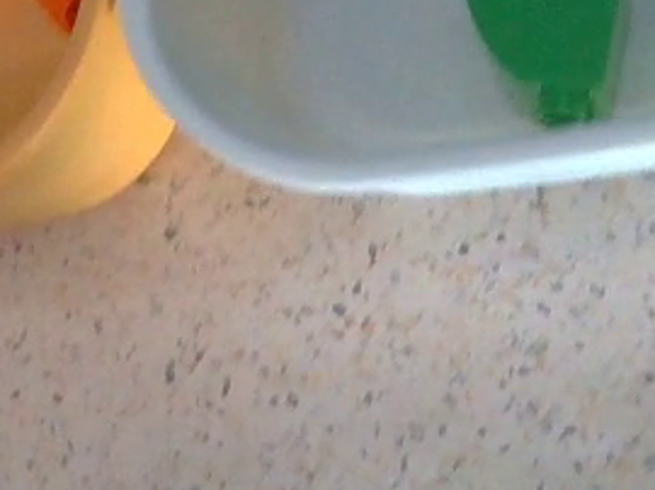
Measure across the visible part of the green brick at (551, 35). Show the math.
Actual span ≈ 2.7 cm
Endpoints: (481, 35), (624, 35)
Apparent span = 624 - 481 = 143 px
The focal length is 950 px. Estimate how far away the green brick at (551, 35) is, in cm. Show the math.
Depth = focal length × actual span / apparent span = 950 × 2.7 / 143 = 17.9 cm
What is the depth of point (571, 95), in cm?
18.4
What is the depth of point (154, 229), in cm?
25.2
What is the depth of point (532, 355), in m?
0.211
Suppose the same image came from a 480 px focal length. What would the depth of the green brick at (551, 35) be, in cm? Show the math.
Depth = focal length × actual span / apparent span = 480 × 2.7 / 143 = 9.1 cm
